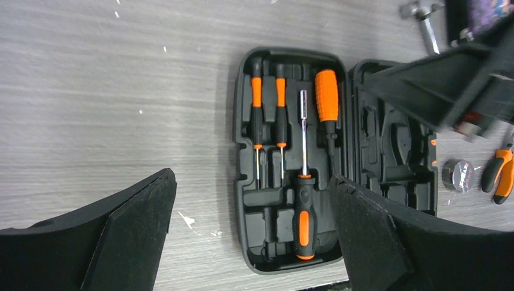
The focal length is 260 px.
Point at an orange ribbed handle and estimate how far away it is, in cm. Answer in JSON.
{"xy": [327, 96], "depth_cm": 31.3}
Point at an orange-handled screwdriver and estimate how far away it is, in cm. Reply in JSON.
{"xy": [305, 218], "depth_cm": 30.1}
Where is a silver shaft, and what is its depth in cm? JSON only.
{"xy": [304, 91], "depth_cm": 31.0}
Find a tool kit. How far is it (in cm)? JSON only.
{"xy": [316, 130], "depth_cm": 31.8}
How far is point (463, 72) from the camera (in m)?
0.193
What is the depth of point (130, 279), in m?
0.095
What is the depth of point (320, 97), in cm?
31.6
